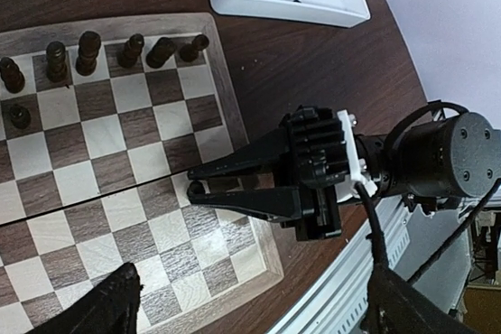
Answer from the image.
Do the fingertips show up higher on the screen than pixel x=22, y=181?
No.
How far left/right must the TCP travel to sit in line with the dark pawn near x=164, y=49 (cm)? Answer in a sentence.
With respect to the gripper tips, the lateral displacement of the dark pawn near x=164, y=49 is 7.0 cm to the left.
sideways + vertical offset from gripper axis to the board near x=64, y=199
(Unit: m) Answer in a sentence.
Aligning the claw with the board near x=64, y=199 in the end effector's frame takes 0.140 m to the left and 0.041 m down.
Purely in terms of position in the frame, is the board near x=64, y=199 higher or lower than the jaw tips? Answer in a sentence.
In the frame, the board near x=64, y=199 appears higher than the jaw tips.
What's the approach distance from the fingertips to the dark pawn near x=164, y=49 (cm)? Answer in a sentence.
Counting only the direction the gripper points, the dark pawn near x=164, y=49 is ahead of the jaw tips by 16.2 cm.
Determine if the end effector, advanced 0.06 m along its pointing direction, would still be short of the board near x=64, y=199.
yes
